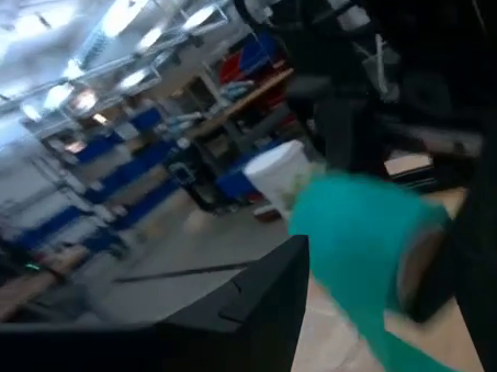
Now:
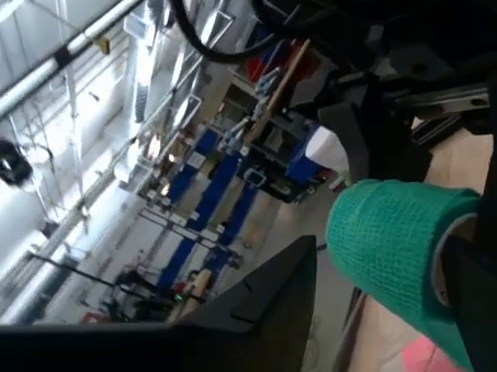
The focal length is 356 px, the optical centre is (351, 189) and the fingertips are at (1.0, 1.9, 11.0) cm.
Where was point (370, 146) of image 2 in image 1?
[358, 150]
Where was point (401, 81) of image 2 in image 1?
[397, 107]
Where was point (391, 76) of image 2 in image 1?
[388, 100]
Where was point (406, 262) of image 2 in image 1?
[377, 255]
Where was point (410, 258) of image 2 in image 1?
[384, 252]
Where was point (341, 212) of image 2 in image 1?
[317, 195]
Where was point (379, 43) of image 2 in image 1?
[396, 67]
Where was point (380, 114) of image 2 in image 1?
[367, 129]
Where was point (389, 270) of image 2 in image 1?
[358, 263]
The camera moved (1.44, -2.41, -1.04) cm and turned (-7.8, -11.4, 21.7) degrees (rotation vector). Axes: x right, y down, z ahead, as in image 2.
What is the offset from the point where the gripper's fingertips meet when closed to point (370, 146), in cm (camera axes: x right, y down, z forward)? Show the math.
In image 1: (358, 150)
Lens distortion: small
Without the rotation = (358, 150) rotated by (7.8, 11.4, -21.7) degrees = (404, 86)
Parallax in y = 86 - 146 = -60 px
Pixels from centre = 86 - 189 = -103 px
Depth = (focal length * move down - pixels from centre * move ahead) / parallax = (356 * (-2.41) - (-103) * (-1.04)) / (-60) = (-857.96 - 107.12) / (-60) = -965.08 / (-60) = 16.1 cm
Right of the camera = (x - centre x) * depth / focal length = (370 - 351) * 16.1 / 356 = 0.9 cm
Down from the camera = (y - centre y) * depth / focal length = (146 - 189) * 16.1 / 356 = -1.9 cm
From the fingertips = (right, down, depth) - fingertips = (0.9, -1.9, 16.1) - (1.0, 1.9, 11.0) = (-0.1, -3.8, 5.1) cm
Is that point where the fingertips would close? no
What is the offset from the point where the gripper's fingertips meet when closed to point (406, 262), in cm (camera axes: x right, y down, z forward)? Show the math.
In image 1: (377, 255)
Lens distortion: small
Without the rotation = (377, 255) rotated by (7.8, 11.4, -21.7) degrees = (462, 180)
Parallax in y = 180 - 262 = -82 px
Pixels from centre = 180 - 189 = -9 px
Depth = (focal length * move down - pixels from centre * move ahead) / parallax = (356 * (-2.41) - (-9) * (-1.04)) / (-82) = (-857.96 - 9.36) / (-82) = -867.32 / (-82) = 10.6 cm
Right of the camera = (x - centre x) * depth / focal length = (406 - 351) * 10.6 / 356 = 1.6 cm
Down from the camera = (y - centre y) * depth / focal length = (262 - 189) * 10.6 / 356 = 2.2 cm
From the fingertips = (right, down, depth) - fingertips = (1.6, 2.2, 10.6) - (1.0, 1.9, 11.0) = (0.6, 0.3, -0.4) cm
Is that point where the fingertips would close? yes
